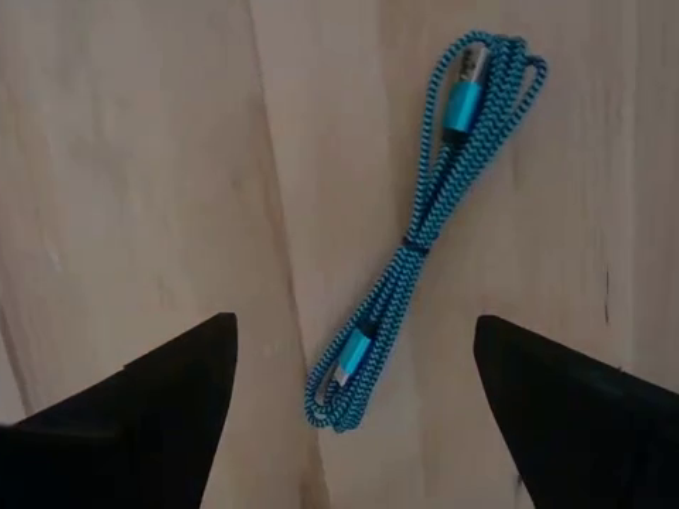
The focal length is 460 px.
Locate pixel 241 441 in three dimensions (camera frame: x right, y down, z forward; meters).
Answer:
(-0.046, 0.087, 0.210)

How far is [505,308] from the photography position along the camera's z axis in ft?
0.648

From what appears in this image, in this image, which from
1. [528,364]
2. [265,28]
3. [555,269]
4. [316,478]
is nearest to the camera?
[528,364]

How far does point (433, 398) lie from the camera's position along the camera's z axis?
0.206 metres

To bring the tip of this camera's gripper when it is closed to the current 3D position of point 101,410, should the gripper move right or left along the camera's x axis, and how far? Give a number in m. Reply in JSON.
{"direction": "left", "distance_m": 0.038}

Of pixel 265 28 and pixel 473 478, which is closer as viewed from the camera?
pixel 265 28

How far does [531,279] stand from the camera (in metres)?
0.195

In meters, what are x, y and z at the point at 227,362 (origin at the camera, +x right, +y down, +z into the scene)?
(-0.024, 0.023, 0.097)

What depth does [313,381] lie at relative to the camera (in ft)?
0.651

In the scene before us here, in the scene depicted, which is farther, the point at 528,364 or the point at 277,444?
the point at 277,444

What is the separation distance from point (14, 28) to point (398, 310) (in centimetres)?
18.5

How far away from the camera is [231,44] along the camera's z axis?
174mm

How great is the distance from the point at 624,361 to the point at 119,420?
21.2 centimetres

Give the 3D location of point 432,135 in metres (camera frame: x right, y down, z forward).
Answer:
(0.035, -0.046, 0.177)

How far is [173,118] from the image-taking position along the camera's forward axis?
0.589 ft

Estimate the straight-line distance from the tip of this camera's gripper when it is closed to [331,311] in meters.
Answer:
0.088

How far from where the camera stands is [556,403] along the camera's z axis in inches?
3.07

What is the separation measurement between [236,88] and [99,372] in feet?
0.458

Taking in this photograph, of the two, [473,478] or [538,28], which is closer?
[538,28]

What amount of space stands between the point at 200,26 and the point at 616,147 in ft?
0.553

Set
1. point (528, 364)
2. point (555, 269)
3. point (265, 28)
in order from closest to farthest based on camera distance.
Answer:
point (528, 364) < point (265, 28) < point (555, 269)

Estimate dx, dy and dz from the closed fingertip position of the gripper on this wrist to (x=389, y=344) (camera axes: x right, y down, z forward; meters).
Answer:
(0.014, 0.016, 0.074)

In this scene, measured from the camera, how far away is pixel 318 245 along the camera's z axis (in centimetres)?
19.1

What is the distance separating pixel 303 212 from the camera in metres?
0.188

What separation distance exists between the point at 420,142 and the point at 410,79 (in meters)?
0.024

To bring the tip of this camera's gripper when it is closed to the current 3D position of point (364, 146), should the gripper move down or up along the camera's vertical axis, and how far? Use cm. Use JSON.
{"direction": "up", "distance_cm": 6.3}

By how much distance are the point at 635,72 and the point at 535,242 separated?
0.240 feet
